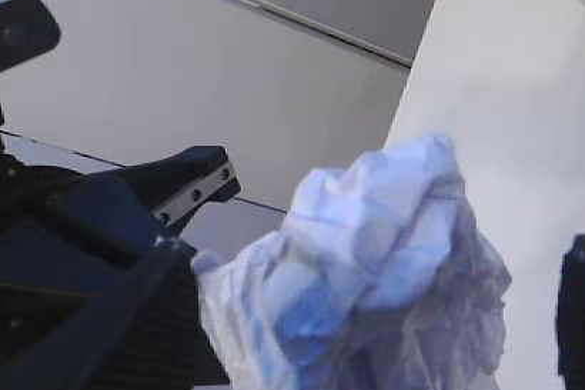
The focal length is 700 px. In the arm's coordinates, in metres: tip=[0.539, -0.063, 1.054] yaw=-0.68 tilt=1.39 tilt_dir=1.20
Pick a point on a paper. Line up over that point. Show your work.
Paper: pixel (377, 295)
Spot straight below the gripper: (372, 260)
Gap right in the picture ≈ 0.000 m
Gap up in the picture ≈ -0.006 m
Picture right, in the arm's axes = (cos(yaw), sin(yaw)) = (cos(-0.68), sin(-0.68)) = (0.778, -0.629)
Picture up, in the arm's axes = (-sin(yaw), cos(yaw)) = (0.629, 0.778)
Move = gap right · picture right + gap up · picture up = 0.000 · (0.778, -0.629) + (-0.006) · (0.629, 0.778) = (-0.004, -0.005) m
Goal = tip + move = (0.539, -0.063) + (-0.004, -0.005) = (0.535, -0.068) m
Distance to move = √((-0.004)² + (-0.005)²) = 0.006 m
Lined up to begin with (within 0.02 m)? 0.006 < 0.02, so yes
